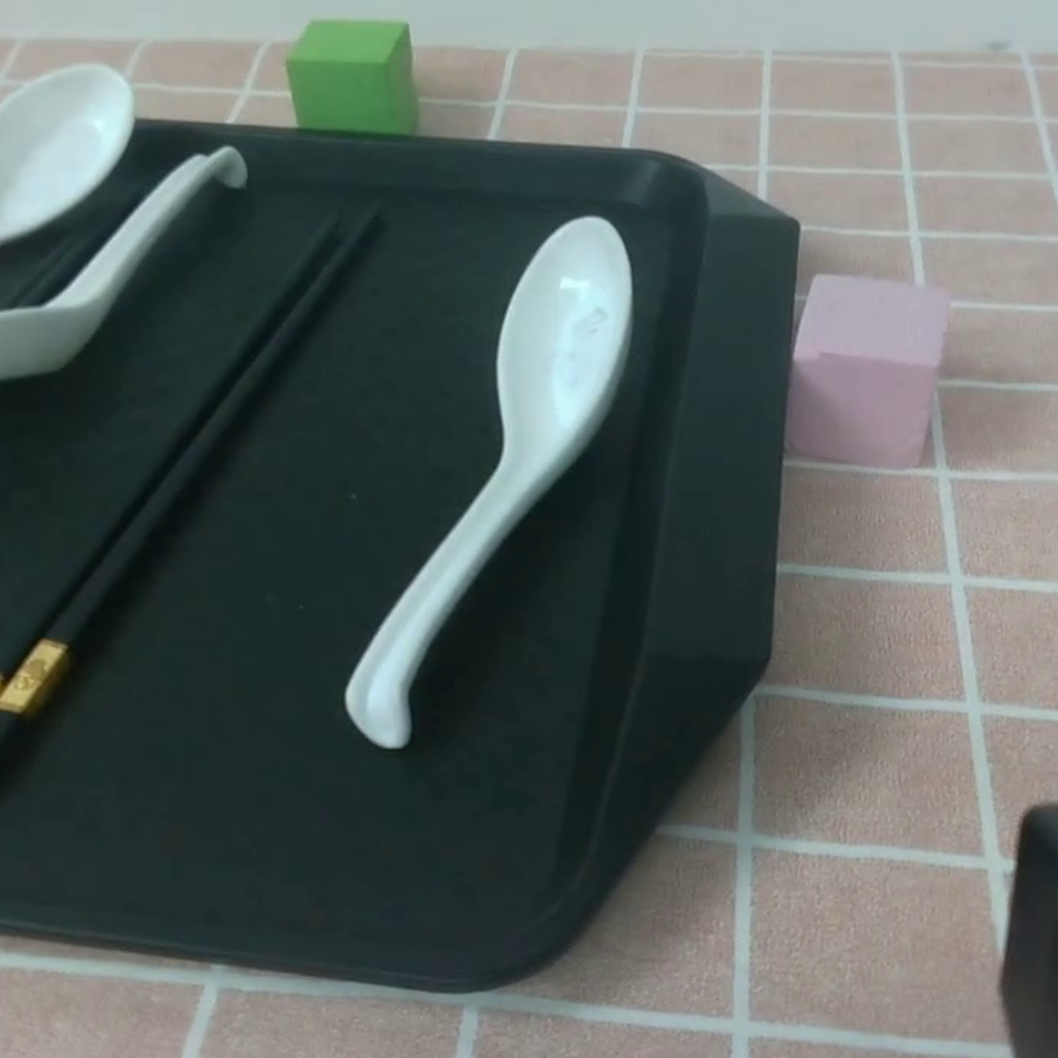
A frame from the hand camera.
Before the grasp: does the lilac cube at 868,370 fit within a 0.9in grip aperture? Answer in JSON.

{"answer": false}

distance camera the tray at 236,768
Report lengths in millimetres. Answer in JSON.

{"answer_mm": 303}

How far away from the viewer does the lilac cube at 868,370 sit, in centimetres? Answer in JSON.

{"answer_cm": 36.0}

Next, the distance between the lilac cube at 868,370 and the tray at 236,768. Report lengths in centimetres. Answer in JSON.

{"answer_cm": 18.8}

